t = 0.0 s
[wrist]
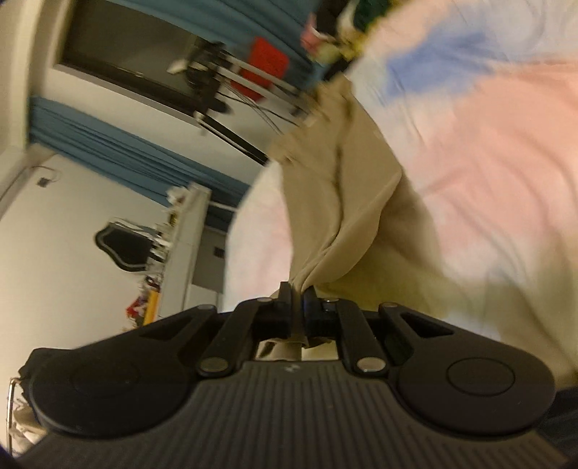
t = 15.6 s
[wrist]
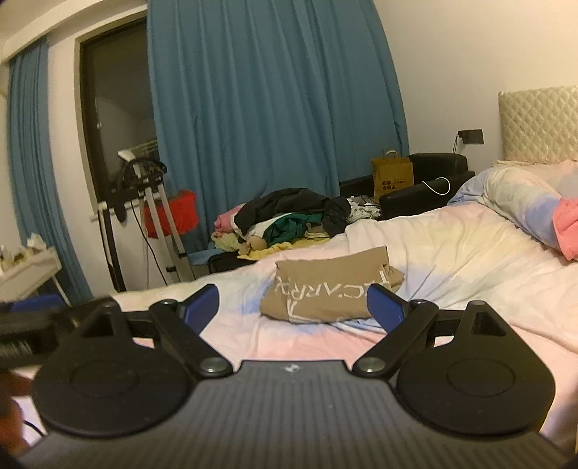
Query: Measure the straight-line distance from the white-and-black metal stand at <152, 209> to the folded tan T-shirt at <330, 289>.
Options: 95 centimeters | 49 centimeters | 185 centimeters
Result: 95 centimeters
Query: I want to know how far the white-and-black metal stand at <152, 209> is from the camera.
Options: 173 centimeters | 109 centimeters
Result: 109 centimeters
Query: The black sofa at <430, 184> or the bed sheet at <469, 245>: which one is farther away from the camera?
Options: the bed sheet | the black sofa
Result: the black sofa
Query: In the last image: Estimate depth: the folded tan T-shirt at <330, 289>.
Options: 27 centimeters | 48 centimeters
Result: 48 centimeters
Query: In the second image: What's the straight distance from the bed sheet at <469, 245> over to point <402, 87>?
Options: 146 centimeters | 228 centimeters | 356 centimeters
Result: 146 centimeters
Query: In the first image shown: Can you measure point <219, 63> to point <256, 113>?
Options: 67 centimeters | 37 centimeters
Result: 67 centimeters
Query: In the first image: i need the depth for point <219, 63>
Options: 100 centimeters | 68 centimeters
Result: 100 centimeters
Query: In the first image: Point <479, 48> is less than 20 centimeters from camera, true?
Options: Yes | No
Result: No
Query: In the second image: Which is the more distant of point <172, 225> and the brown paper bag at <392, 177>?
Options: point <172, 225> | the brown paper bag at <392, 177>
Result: the brown paper bag at <392, 177>
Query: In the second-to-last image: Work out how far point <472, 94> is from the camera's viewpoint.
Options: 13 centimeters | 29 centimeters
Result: 29 centimeters
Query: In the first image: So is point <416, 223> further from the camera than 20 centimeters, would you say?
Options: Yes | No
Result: Yes
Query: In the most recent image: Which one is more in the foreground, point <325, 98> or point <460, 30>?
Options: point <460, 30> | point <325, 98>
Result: point <460, 30>
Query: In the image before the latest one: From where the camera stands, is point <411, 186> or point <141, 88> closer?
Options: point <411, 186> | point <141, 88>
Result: point <411, 186>
